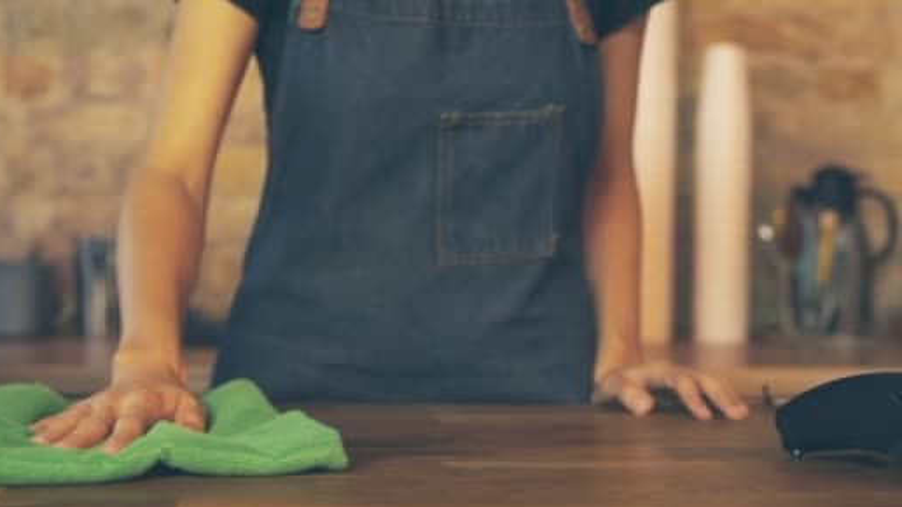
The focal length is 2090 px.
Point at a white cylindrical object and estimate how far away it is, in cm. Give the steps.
Pixel: (724, 198)
Endpoints: (721, 341), (724, 44)
Size in the image = √((724 - 721)² + (341 - 44)²) = 297 px
True size ≈ 42.3 cm
Distance = focal length · true size / size in the image = 2090 · 42.3 / 297 = 297.7 cm
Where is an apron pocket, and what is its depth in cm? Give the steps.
Pixel: (497, 186)
Endpoints: (479, 263), (514, 111)
Size in the image = √((514 - 479)² + (263 - 111)²) = 156 px
True size ≈ 15.5 cm
Distance = focal length · true size / size in the image = 2090 · 15.5 / 156 = 207.7 cm
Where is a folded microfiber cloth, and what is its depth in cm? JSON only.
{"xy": [173, 444], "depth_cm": 137.0}
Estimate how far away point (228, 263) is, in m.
3.216
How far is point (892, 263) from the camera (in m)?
3.260
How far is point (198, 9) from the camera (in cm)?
192.0
